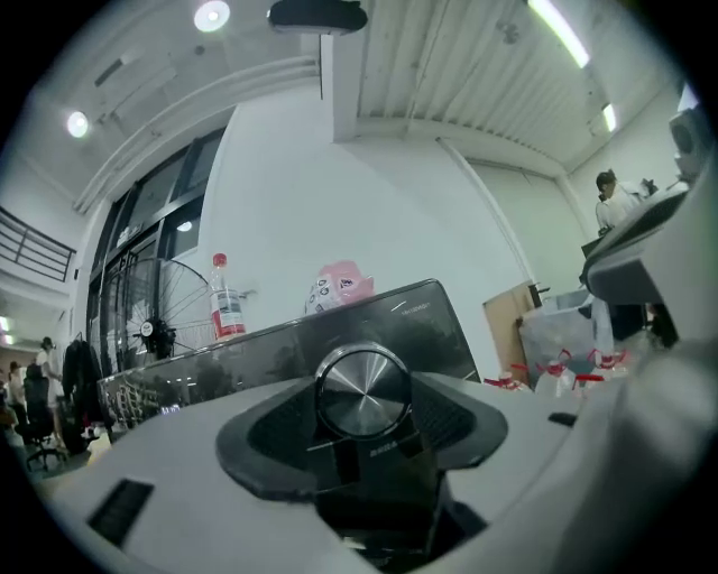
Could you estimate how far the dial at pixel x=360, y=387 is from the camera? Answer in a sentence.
The depth is 9.1 centimetres.
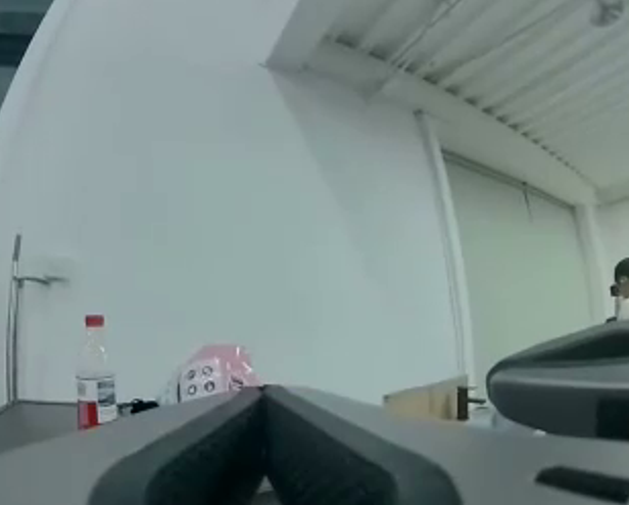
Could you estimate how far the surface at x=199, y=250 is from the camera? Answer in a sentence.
The depth is 108.8 centimetres.
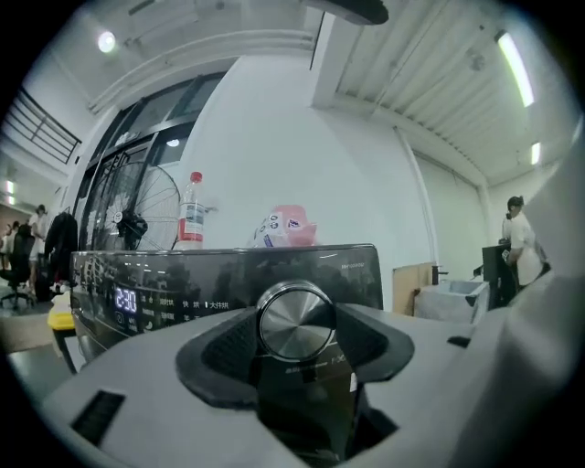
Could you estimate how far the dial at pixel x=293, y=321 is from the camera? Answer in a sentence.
The depth is 8.8 centimetres.
